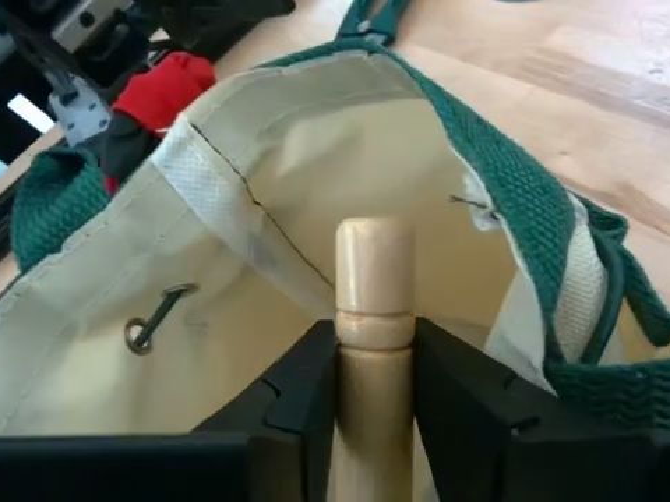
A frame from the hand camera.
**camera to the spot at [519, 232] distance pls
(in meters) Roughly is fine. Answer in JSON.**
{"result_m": 0.08}

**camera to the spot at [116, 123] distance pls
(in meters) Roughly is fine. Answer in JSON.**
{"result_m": 0.34}

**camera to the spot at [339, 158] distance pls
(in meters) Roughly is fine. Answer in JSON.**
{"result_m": 0.12}

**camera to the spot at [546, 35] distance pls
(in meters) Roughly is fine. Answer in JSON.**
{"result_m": 0.27}

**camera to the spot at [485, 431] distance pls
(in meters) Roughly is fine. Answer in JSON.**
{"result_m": 0.06}

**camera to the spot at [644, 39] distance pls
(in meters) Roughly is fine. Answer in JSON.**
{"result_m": 0.24}

